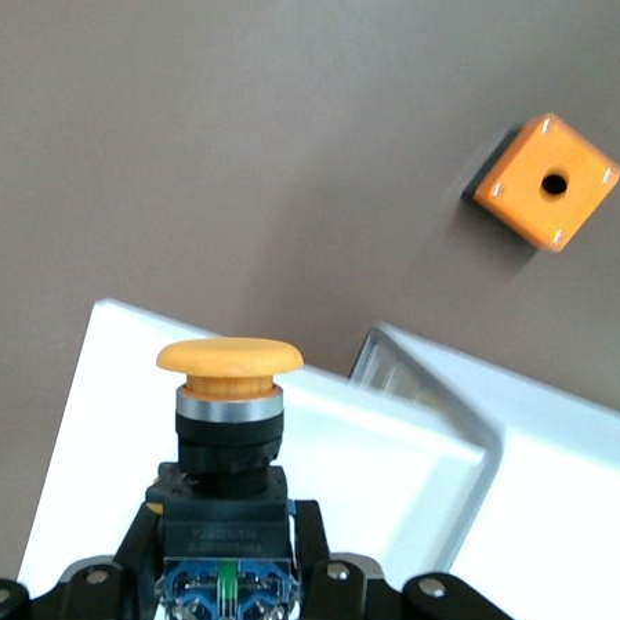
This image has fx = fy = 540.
Assess: is the yellow button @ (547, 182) narrow enough for a finger spread of 4 cm?
Options: Yes | No

No

With the yellow button as the goal, is the required motion of the yellow cap @ (225, 369) to the left or to the right in the image?
Options: right | left

right

If someone dragged the yellow button to the yellow cap @ (225, 369), would that drag bring the object closer to the camera or farther from it?
Options: farther | closer

closer

Image-space vertical direction of the yellow button relative to the yellow cap @ (225, 369): up or down?
Options: down | up

up

